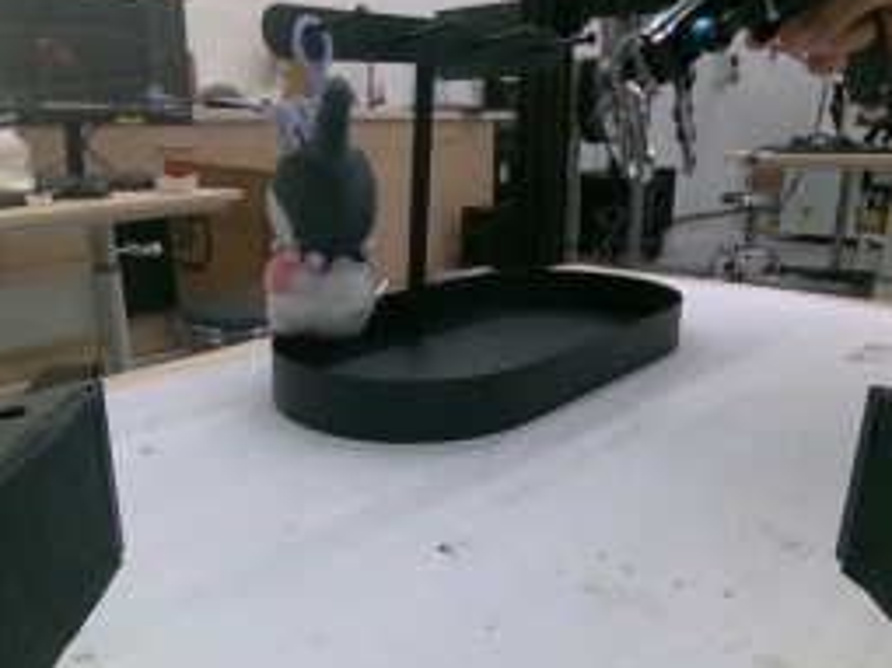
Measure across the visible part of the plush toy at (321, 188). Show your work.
Real span ≈ 12.6 cm
Opposite edges: (316, 333), (326, 78)
Span in pixels = √((326 - 316)² + (333 - 78)²) = 255 px
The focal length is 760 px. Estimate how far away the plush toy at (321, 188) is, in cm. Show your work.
Distance from the camera = focal length × real span / span in pixels = 760 × 12.6 / 255 = 37.6 cm
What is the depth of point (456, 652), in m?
0.201
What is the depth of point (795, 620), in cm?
21.1
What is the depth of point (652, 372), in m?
0.429
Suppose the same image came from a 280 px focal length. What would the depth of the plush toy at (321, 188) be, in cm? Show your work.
Distance from the camera = focal length × real span / span in pixels = 280 × 12.6 / 255 = 13.8 cm
